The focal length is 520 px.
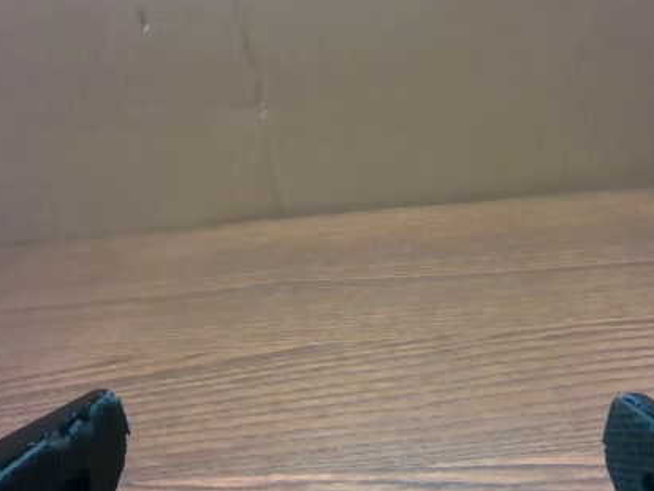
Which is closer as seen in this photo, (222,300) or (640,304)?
(640,304)

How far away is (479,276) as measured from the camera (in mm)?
471

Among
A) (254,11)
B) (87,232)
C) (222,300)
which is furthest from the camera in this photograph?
(87,232)

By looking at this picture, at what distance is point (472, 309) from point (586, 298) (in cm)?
9.6

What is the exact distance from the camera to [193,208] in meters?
0.654

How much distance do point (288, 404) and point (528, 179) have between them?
16.53 inches

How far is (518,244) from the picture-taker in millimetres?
512

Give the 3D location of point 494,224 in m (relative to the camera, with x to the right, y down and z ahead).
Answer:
(0.187, -0.024, 0.559)

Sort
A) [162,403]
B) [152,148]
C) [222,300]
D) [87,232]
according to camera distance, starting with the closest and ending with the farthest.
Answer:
[162,403]
[222,300]
[152,148]
[87,232]

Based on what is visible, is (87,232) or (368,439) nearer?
(368,439)

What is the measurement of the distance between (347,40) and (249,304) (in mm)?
297

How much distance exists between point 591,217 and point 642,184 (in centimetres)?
12.9

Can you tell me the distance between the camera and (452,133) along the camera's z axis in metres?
0.591

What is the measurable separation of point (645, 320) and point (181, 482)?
349mm

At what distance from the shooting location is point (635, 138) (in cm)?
58.3

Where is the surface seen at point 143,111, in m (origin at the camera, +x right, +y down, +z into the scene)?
(-0.207, -0.152, 0.593)

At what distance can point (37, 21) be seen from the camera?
547mm

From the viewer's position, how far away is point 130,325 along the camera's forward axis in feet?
1.573

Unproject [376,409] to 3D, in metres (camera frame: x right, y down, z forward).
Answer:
(0.033, 0.109, 0.344)

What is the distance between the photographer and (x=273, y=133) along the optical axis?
0.602 m

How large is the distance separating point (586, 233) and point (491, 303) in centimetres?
16.5

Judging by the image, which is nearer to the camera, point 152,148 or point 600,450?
point 600,450

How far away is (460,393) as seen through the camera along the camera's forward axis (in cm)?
34.5
